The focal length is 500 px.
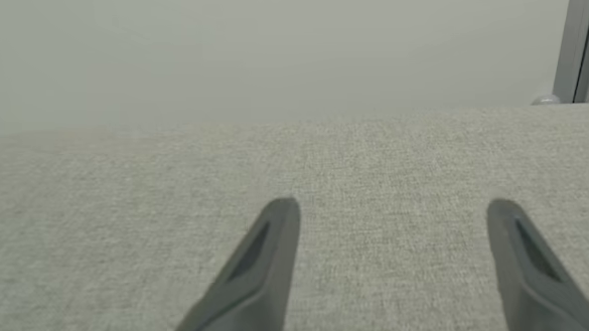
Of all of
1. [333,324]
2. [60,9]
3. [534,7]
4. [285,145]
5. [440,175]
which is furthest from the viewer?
[60,9]

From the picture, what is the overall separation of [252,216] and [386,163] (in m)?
0.063

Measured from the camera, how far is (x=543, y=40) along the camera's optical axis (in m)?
0.513

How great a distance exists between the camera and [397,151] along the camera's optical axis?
0.739 feet

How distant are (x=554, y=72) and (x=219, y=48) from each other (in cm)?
37.7

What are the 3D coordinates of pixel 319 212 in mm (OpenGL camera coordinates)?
(10, -17, -186)

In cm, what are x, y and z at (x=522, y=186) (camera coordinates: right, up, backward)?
(8.9, -0.8, -18.2)

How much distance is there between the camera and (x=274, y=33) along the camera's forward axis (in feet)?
1.804

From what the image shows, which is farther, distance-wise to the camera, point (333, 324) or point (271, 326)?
point (333, 324)

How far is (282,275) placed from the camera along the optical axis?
0.291 feet

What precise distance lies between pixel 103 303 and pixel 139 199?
0.059 m

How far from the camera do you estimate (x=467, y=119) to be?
25.1 centimetres

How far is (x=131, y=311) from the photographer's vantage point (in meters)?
0.158

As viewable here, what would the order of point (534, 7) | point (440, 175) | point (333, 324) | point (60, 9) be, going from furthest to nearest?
point (60, 9), point (534, 7), point (440, 175), point (333, 324)

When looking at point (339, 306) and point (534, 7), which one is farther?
point (534, 7)

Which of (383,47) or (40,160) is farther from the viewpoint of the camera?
(383,47)

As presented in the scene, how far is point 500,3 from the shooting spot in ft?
1.638

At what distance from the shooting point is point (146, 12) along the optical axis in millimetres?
557

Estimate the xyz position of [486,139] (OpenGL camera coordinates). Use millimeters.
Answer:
(91, 13, -224)

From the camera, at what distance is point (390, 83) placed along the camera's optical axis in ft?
1.844

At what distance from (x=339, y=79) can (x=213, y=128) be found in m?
0.314

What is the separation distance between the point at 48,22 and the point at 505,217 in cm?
58.9

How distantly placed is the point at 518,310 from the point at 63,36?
0.598 meters
